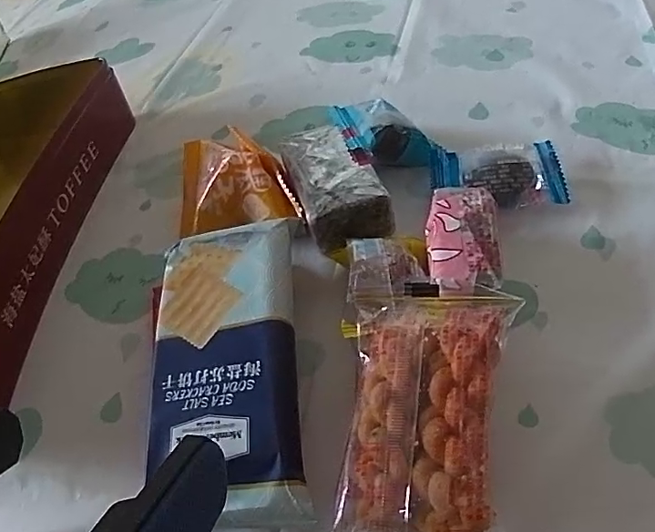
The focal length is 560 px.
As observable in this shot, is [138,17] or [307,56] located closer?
[307,56]

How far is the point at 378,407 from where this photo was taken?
166 millimetres

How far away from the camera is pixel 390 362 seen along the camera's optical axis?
174mm

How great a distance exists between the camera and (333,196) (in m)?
0.236

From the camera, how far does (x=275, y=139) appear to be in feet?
1.022

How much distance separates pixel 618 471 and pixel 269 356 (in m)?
0.128

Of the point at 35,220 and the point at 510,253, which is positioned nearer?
the point at 510,253

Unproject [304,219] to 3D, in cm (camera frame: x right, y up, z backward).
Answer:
(-1.0, 2.0, -23.8)

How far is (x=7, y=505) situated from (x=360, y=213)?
8.15 inches

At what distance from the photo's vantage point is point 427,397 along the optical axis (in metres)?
0.162

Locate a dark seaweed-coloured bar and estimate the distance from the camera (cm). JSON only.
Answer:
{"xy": [342, 198], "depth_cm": 23.5}

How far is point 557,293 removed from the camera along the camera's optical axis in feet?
0.708

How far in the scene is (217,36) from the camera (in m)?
0.411

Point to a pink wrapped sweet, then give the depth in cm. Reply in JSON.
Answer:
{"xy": [465, 237], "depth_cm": 20.3}

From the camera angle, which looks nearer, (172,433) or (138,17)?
(172,433)

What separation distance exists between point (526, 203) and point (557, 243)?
0.078 ft

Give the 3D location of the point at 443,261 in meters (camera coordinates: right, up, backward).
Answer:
(0.042, 0.002, -0.200)

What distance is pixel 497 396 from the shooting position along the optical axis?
0.641ft

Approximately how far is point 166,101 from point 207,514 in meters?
0.316
